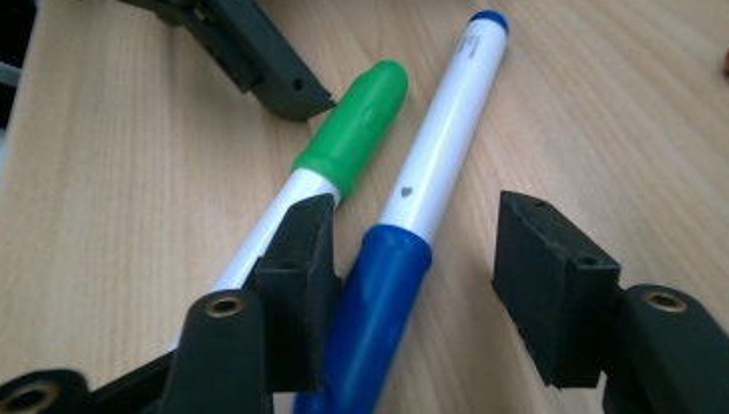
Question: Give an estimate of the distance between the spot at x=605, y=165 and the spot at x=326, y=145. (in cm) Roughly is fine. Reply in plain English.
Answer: The segment joining the spot at x=605, y=165 and the spot at x=326, y=145 has a length of 8 cm.

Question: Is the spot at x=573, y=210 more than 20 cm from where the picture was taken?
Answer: No

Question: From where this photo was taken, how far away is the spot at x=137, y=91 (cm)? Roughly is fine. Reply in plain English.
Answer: The camera sees the spot at x=137, y=91 at a depth of 15 cm.

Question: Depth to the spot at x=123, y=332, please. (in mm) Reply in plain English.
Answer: The spot at x=123, y=332 sits 108 mm from the camera.

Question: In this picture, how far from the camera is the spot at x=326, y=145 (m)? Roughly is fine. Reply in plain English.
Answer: The camera sees the spot at x=326, y=145 at a depth of 0.11 m.

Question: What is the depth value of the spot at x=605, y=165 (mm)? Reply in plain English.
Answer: Looking through the camera, the spot at x=605, y=165 is about 122 mm away.

